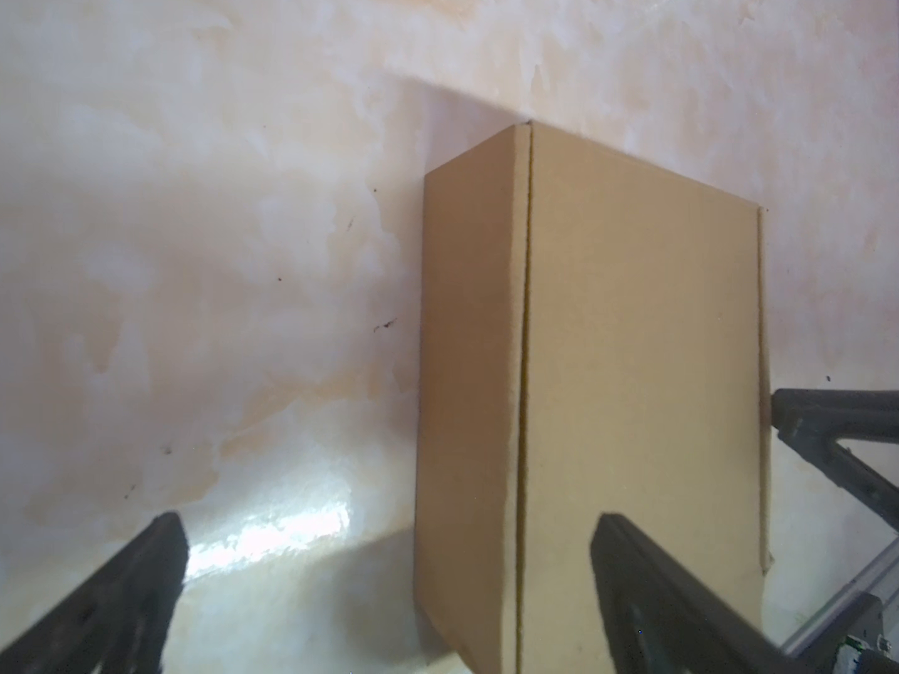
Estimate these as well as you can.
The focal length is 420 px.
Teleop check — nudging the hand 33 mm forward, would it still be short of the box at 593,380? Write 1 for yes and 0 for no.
1
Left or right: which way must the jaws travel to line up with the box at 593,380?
right
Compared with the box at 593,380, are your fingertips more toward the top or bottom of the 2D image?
bottom
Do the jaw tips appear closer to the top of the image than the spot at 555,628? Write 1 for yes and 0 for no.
1
